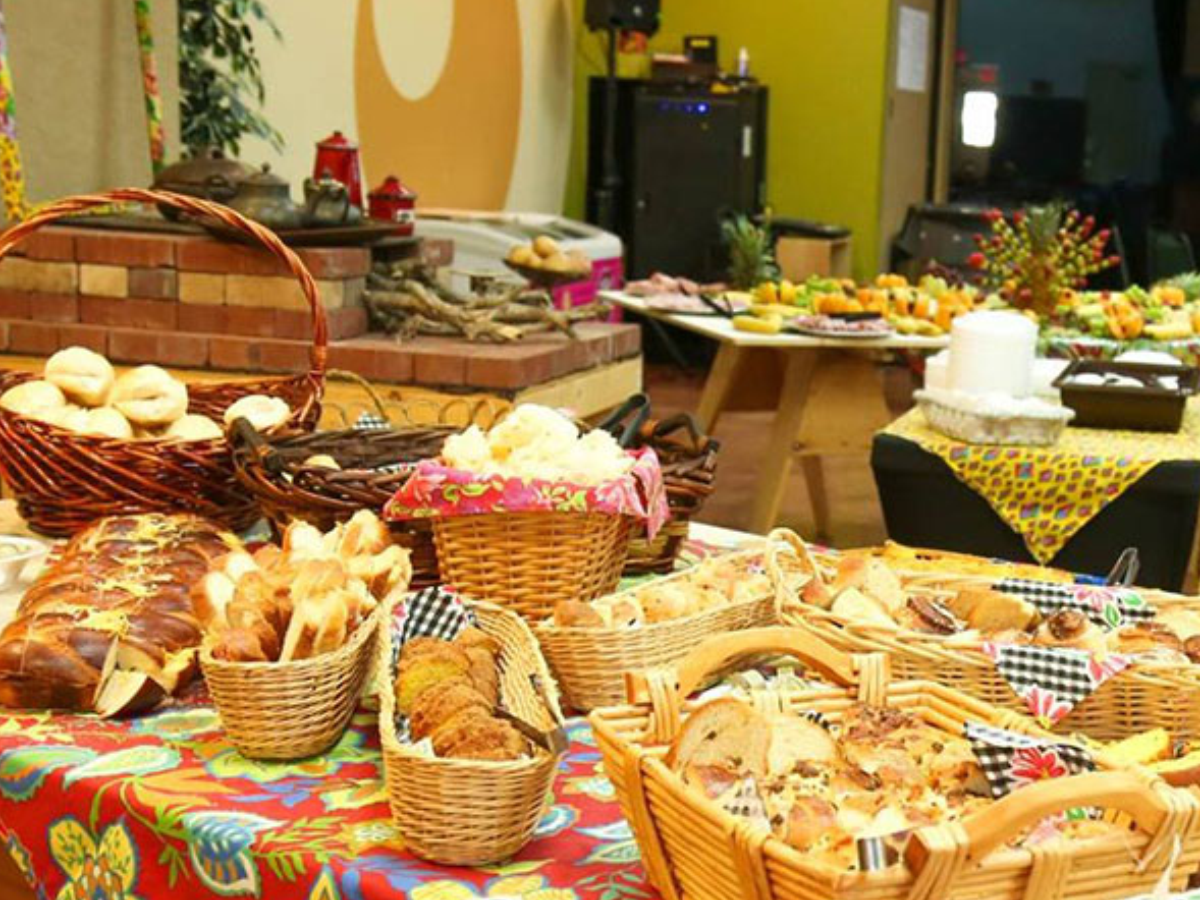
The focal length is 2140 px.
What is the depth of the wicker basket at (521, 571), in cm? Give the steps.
Edges: (433, 541), (635, 541)
Actual span ≈ 21.4 cm
Span in the image = 635 − 433 = 202 px
Depth = focal length × actual span / span in the image = 2140 × 21.4 / 202 = 226.7 cm
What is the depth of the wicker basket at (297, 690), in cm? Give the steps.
Edges: (200, 661), (392, 608)
Actual span ≈ 17.9 cm
Span in the image = √((392 − 200)² + (661 − 608)²) = 199 px
Depth = focal length × actual span / span in the image = 2140 × 17.9 / 199 = 192.5 cm
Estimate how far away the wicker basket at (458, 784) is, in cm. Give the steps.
Edges: (453, 591), (453, 865)
Actual span ≈ 21.6 cm
Span in the image = 865 − 591 = 274 px
Depth = focal length × actual span / span in the image = 2140 × 21.6 / 274 = 168.7 cm
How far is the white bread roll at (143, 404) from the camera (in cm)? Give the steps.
Edges: (107, 400), (188, 400)
Actual span ≈ 10.6 cm
Span in the image = 188 − 107 = 81 px
Depth = focal length × actual span / span in the image = 2140 × 10.6 / 81 = 280.0 cm
